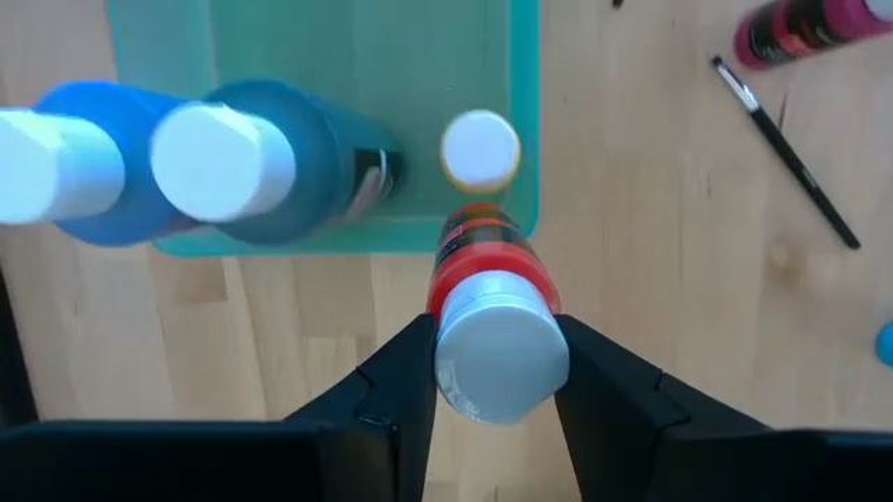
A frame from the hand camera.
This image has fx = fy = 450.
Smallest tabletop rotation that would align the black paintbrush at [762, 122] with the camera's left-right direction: 50 deg
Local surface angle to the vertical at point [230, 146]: 82 deg
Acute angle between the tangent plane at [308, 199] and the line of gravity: 47 deg
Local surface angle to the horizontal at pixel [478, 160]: 3 deg
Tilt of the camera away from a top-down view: 11 deg
